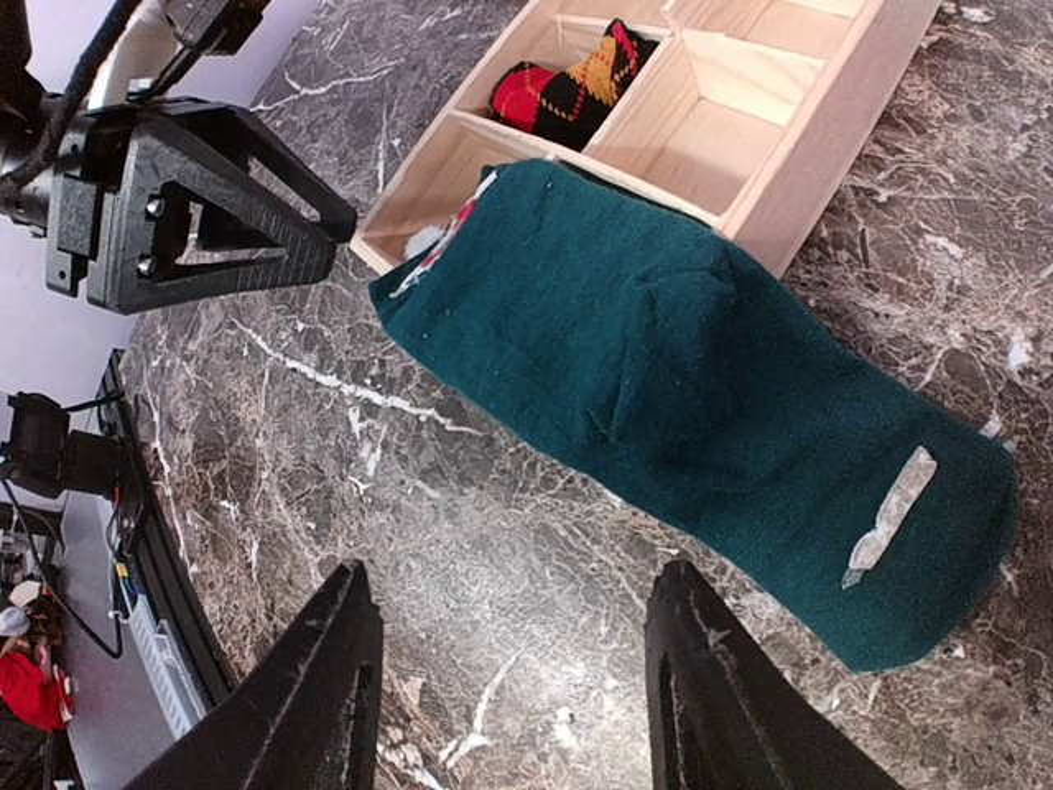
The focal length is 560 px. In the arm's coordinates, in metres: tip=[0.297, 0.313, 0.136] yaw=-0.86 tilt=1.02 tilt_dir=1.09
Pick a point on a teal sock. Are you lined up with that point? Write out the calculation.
Teal sock: at (708, 379)
Spot straight below the gripper: (705, 576)
Error right in the image ≈ 0.016 m
Error up in the image ≈ 0.054 m
Image right, in the arm's axes = (cos(yaw), sin(yaw)) = (cos(-0.86), sin(-0.86)) = (0.652, -0.758)
Image up, in the arm's axes = (-sin(yaw), cos(yaw)) = (0.758, 0.652)
Move = error right * image right + error up * image up = 0.016 * (0.652, -0.758) + 0.054 * (0.758, 0.652) = (0.051, 0.023) m
New position = tip + move = (0.297, 0.313) + (0.051, 0.023) = (0.348, 0.336) m
Length of the move = sqrt(0.051^2 + 0.023^2) = 0.056 m
Lined up (within 0.02 m)? 0.056 >= 0.02, so no
